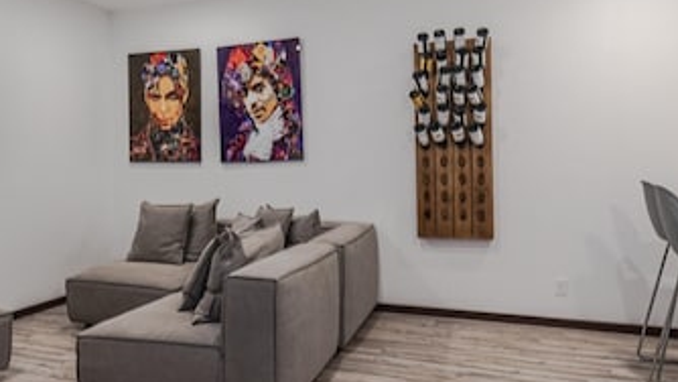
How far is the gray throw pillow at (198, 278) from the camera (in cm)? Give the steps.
Opposite edges: (220, 235), (182, 311)
Real size ≈ 43.7 cm
Size in pixels = sqrt((220 - 182)^2 + (311 - 235)^2) = 85 px
Focal length ≈ 520 px
Depth = focal length * real size / size in pixels = 520 * 43.7 / 85 = 267.3 cm
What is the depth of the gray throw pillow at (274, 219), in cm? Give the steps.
Opposite edges: (256, 213), (294, 213)
Real size ≈ 26.5 cm
Size in pixels = 294 - 256 = 38 px
Depth = focal length * real size / size in pixels = 520 * 26.5 / 38 = 362.6 cm
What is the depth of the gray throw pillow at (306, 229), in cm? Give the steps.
Opposite edges: (318, 209), (287, 245)
Real size ≈ 31.4 cm
Size in pixels = sqrt((318 - 287)^2 + (245 - 209)^2) = 48 px
Depth = focal length * real size / size in pixels = 520 * 31.4 / 48 = 340.2 cm
